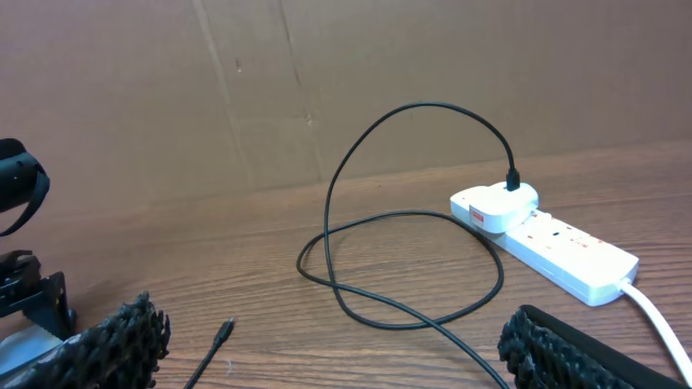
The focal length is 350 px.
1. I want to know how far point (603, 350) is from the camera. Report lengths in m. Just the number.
0.068
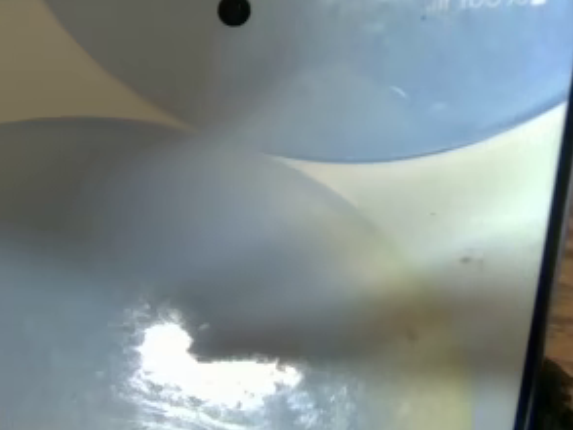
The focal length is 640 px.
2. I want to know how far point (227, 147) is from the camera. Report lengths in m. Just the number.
0.074
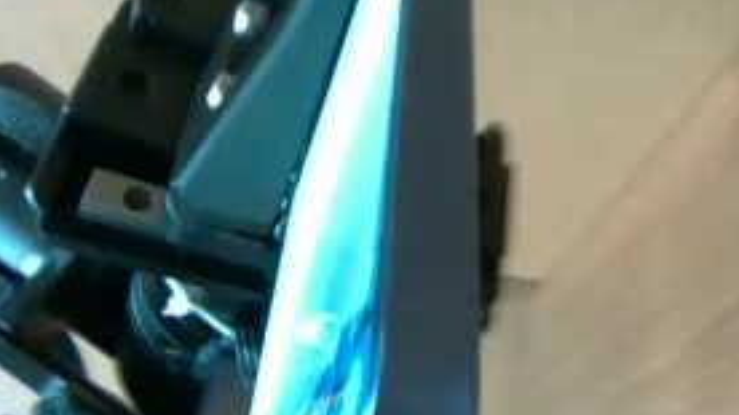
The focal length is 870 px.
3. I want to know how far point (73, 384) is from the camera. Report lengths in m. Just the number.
0.257
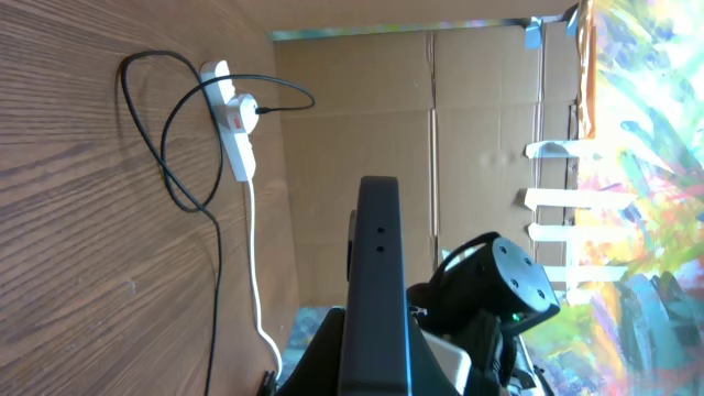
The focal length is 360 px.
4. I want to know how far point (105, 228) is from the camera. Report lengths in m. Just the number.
0.313
